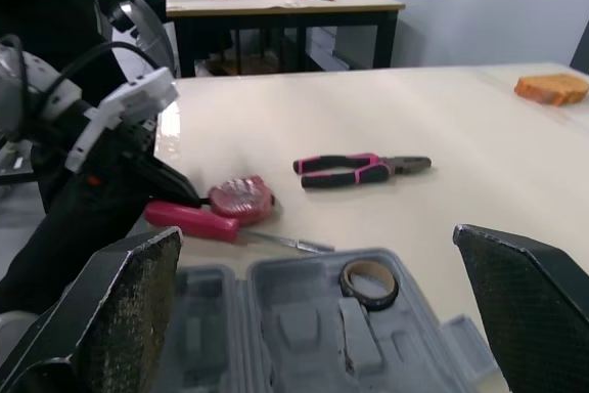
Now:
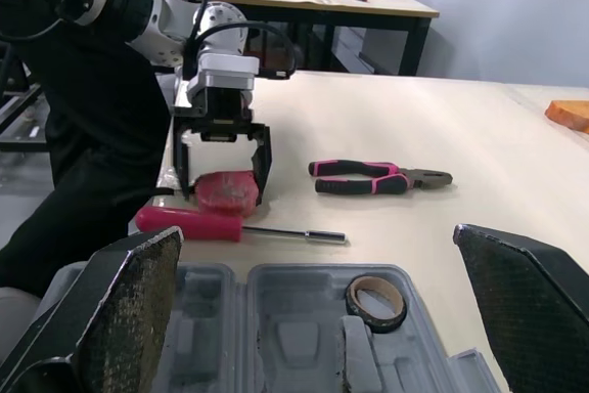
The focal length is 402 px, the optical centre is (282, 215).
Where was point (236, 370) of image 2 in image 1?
[245, 359]
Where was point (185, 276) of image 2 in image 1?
[187, 280]
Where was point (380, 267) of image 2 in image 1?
[370, 251]
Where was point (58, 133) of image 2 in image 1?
[44, 160]
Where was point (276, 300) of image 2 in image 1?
[275, 292]
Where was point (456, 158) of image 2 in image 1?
[432, 141]
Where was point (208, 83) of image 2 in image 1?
moved
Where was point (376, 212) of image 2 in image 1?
[362, 201]
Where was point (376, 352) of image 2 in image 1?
[373, 329]
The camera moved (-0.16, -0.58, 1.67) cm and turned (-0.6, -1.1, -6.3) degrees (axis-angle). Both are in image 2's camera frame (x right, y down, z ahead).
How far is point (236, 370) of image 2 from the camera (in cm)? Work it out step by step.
Match in image 1: (245, 359)
Lens distortion: small
Corrected for the turn = (245, 359) rotated by (0.6, 1.1, 6.3) degrees = (238, 350)
Disparity in y = 350 - 370 = -20 px
Pixels from centre = 350 - 215 = 135 px
Depth = (focal length * move down - pixels from centre * move ahead) / disparity = (402 * (-0.58) - 135 * 1.67) / (-20) = (-233.16 - 225.45) / (-20) = -458.61 / (-20) = 22.9 cm
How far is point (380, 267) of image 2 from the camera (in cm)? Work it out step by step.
Match in image 1: (370, 251)
Lens distortion: small
Corrected for the turn = (370, 251) rotated by (0.6, 1.1, 6.3) degrees = (374, 257)
Disparity in y = 257 - 267 = -10 px
Pixels from centre = 257 - 215 = 42 px
Depth = (focal length * move down - pixels from centre * move ahead) / disparity = (402 * (-0.58) - 42 * 1.67) / (-10) = (-233.16 - 70.14) / (-10) = -303.3 / (-10) = 30.3 cm
